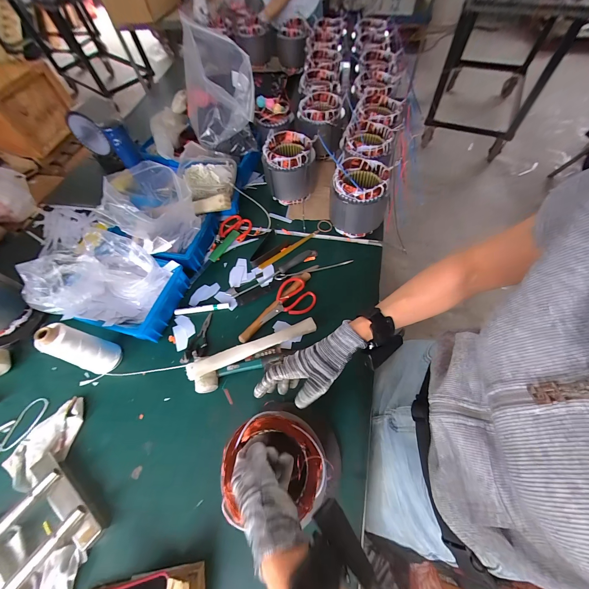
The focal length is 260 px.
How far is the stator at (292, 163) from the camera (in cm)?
80.2
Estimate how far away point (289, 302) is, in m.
0.648
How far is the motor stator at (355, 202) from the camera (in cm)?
72.3
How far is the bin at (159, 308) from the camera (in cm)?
64.2
